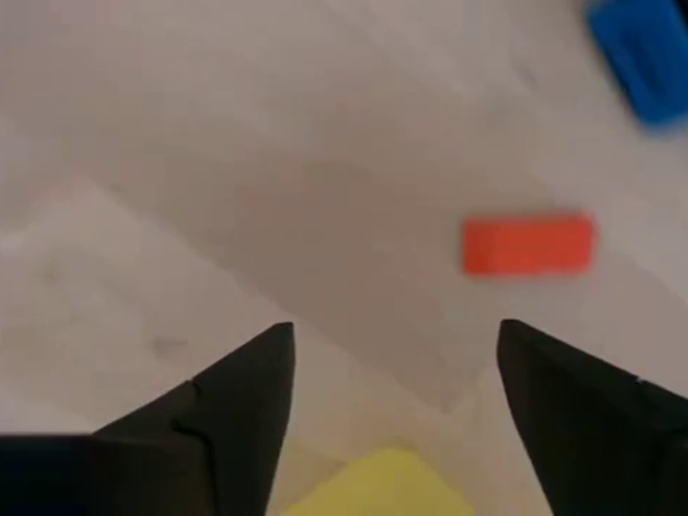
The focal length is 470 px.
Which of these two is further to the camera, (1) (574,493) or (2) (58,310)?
(2) (58,310)

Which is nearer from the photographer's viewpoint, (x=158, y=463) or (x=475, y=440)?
(x=158, y=463)

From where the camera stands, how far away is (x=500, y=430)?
19.8 centimetres

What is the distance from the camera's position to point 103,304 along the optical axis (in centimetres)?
18.3

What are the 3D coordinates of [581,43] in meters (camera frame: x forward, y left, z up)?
(0.153, -0.080, 0.072)

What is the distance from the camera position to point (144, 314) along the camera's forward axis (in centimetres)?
18.4

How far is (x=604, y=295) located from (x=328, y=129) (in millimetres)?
124

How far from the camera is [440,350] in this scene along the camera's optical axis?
187mm

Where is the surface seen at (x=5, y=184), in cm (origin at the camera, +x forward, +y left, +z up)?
(17.0, 12.4, 2.7)

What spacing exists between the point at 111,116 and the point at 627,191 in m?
0.187

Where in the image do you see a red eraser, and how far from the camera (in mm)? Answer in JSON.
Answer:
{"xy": [529, 245], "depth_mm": 171}

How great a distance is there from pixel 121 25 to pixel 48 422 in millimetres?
164

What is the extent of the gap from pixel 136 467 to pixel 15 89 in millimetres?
170

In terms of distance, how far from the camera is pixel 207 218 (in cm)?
17.3

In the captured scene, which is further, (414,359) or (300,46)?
(414,359)

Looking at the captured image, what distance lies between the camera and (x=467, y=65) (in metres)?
0.156

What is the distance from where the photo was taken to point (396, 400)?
0.638ft

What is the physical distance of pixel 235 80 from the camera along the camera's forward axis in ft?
0.520
